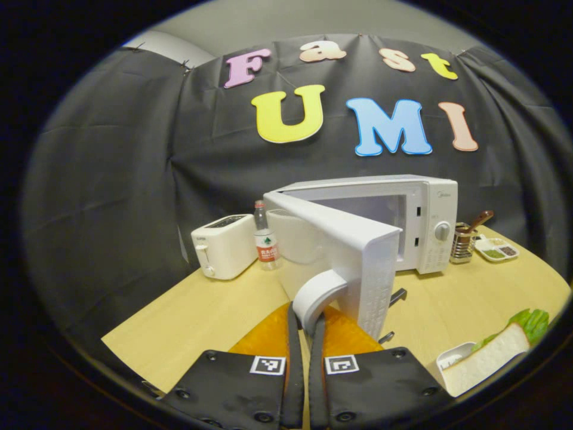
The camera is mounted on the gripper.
Relative to the camera, the metal utensil holder at pixel x=462, y=242 sits at a depth of 0.354 m.
Relative to the camera, pixel x=346, y=338 sits at a depth of 0.082 m.
In this image, the depth of pixel x=345, y=100 is roughly 0.675 m.
The 3D distance between the white toaster at pixel x=224, y=245 and the wooden table at pixel x=191, y=316 comes to 0.247 m.
